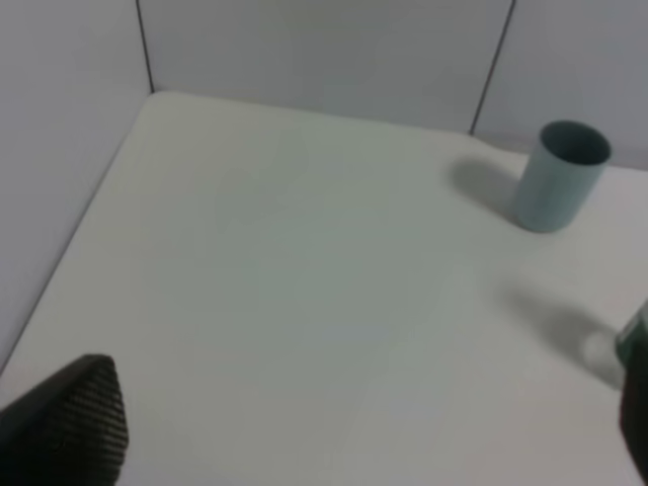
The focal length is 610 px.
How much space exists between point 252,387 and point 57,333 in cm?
17.7

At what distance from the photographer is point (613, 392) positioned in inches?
21.12

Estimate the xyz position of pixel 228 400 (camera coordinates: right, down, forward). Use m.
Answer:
(-0.082, 0.125, 0.501)

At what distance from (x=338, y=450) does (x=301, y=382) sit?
6.6cm

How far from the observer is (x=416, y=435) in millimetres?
491

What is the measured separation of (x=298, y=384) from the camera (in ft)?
1.691

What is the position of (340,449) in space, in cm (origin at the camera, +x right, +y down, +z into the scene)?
(0.9, 15.7, 47.9)

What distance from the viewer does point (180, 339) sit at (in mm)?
537

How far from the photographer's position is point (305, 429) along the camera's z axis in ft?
1.600

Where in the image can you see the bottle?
(635,339)

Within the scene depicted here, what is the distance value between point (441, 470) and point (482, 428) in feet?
0.170

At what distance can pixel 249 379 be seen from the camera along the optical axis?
51.5 cm

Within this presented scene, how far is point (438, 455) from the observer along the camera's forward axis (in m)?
0.481

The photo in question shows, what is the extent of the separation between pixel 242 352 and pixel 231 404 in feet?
0.161

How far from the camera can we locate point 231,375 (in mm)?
517
